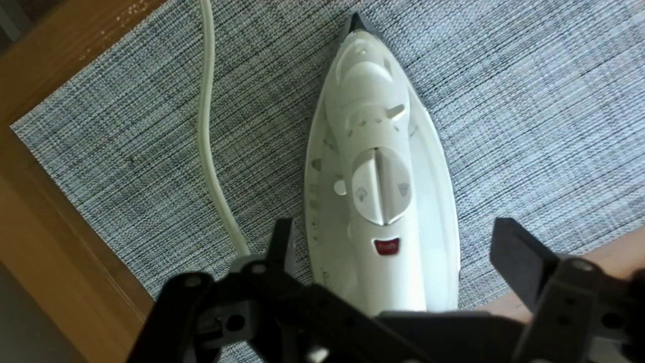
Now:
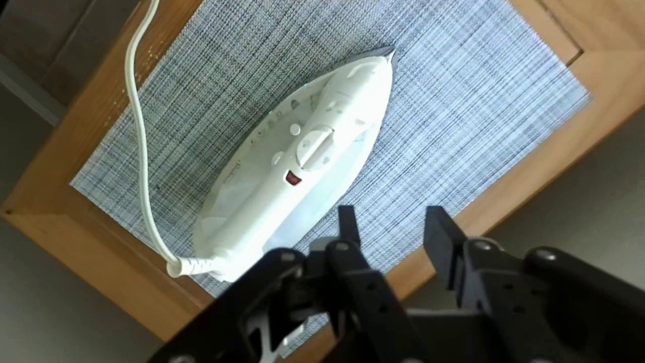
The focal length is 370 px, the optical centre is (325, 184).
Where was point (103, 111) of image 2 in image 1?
[82, 39]
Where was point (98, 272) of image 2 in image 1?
[20, 252]
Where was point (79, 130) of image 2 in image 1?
[43, 57]
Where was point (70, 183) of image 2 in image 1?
[12, 126]
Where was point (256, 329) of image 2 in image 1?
on the gripper
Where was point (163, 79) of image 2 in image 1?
[177, 18]
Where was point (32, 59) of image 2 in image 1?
out of view
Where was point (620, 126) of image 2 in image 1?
out of view
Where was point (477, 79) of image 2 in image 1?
[590, 124]
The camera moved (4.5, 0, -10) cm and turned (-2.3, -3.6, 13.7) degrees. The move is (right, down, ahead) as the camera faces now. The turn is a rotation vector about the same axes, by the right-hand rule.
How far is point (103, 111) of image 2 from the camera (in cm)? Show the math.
In image 1: (82, 39)
Lens distortion: small
Without the rotation = (82, 39) rotated by (2.3, 3.6, -13.7) degrees = (83, 86)
Parallax in y = 86 − 111 = -25 px
Pixels from centre = 86 − 184 = -98 px
Depth = (focal length × move down − pixels from centre × move ahead) ÷ parallax = (370 × 0 − (-98) × (-10)) ÷ (-25) = (0 − 980) ÷ (-25) = -980 ÷ (-25) = 39.2 cm
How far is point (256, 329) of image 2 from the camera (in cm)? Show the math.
In image 1: it moves with the camera, so can't triangulate
Depth by eye ≈ 9.7 cm
